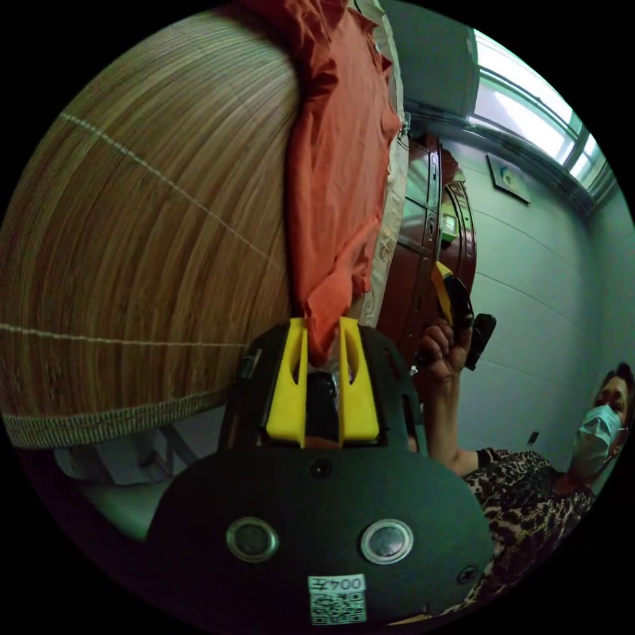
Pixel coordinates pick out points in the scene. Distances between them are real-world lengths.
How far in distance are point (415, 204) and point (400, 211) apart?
28.1cm

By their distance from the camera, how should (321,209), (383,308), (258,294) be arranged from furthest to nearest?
(383,308), (321,209), (258,294)

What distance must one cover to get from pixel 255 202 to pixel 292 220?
54 mm

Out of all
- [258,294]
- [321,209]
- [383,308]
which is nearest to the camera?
[258,294]

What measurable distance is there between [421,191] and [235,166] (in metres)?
1.860

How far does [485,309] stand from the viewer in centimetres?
132.4

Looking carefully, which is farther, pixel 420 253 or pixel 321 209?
pixel 420 253

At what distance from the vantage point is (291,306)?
0.222 meters

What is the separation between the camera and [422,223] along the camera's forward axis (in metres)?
1.263

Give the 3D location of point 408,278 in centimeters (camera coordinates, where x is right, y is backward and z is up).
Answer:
(65.7, -125.7, 32.6)

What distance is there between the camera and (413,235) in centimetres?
125.9

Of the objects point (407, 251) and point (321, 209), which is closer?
point (321, 209)

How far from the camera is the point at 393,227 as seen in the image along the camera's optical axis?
1130mm

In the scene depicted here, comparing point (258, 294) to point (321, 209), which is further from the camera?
point (321, 209)

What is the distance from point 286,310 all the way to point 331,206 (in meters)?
0.160

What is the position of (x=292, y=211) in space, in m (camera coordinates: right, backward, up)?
(-0.027, -0.162, 0.109)

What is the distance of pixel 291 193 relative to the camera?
151mm

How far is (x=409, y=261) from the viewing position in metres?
1.257

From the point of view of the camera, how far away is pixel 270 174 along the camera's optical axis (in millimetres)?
122

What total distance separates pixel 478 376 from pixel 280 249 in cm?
199.0

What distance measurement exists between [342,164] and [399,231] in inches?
48.98

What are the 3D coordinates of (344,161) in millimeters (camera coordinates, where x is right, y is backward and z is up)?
(42, -238, 269)

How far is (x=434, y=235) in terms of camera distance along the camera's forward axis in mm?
1269
